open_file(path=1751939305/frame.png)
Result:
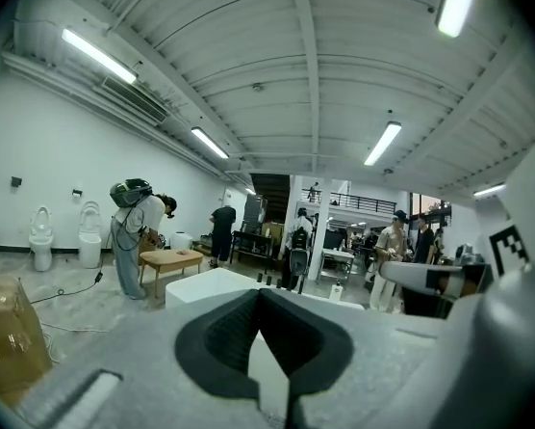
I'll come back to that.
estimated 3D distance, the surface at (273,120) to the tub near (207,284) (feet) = 8.2
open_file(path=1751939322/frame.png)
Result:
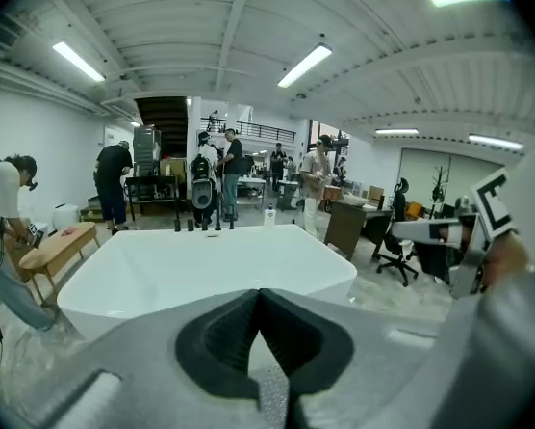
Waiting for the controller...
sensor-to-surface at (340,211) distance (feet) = 5.5
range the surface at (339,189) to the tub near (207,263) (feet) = 15.3
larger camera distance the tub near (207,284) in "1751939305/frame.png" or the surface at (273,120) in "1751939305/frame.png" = surface at (273,120) in "1751939305/frame.png"
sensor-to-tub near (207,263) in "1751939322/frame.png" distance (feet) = 2.5
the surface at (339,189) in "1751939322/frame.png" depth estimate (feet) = 14.5
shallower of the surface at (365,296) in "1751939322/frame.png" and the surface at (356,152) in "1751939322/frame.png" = surface at (365,296) in "1751939322/frame.png"
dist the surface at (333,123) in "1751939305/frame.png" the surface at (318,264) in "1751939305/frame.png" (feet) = 9.6
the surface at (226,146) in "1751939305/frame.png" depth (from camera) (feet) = 10.6
